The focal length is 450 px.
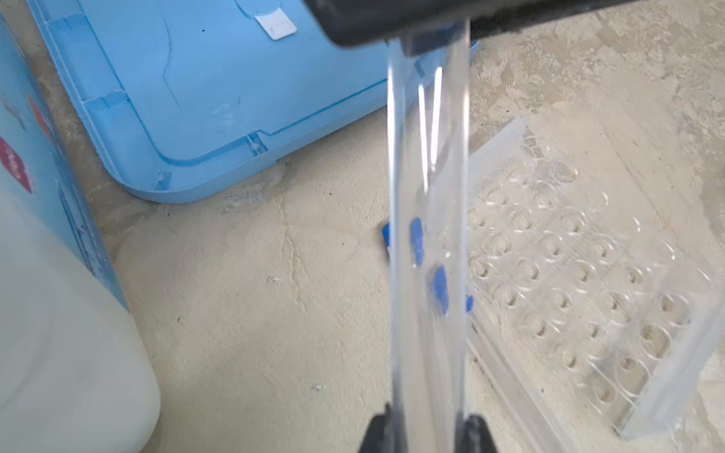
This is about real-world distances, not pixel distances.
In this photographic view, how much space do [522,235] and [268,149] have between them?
5.84 inches

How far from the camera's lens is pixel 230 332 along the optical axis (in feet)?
0.741

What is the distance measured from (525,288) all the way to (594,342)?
0.040 meters

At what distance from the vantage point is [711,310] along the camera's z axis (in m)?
0.217

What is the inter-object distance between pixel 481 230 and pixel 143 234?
6.81 inches

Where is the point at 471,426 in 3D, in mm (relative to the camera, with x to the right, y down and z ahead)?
(21, 35, 88)

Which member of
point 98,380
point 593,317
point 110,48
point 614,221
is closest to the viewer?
point 98,380

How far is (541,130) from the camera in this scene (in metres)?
0.275

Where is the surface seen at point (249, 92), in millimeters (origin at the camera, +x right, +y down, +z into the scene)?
(-66, -77, 284)

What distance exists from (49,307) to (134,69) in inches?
8.26

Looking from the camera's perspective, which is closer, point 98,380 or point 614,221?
point 98,380

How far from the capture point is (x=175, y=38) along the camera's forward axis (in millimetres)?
308

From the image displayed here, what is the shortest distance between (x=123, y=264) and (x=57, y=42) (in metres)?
0.154

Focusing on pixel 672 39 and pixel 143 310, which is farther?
pixel 672 39

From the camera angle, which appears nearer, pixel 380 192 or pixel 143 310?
pixel 143 310

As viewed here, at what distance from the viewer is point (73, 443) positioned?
0.505ft

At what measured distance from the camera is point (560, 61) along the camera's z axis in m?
0.303

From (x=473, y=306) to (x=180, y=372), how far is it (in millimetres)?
134

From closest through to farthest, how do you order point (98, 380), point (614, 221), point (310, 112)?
1. point (98, 380)
2. point (614, 221)
3. point (310, 112)

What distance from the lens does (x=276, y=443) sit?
0.204 m

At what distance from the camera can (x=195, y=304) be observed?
23.3 centimetres

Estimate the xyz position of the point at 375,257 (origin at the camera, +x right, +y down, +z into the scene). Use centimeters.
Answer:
(0.8, 1.4, 23.9)

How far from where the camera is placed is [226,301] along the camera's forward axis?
9.16 inches
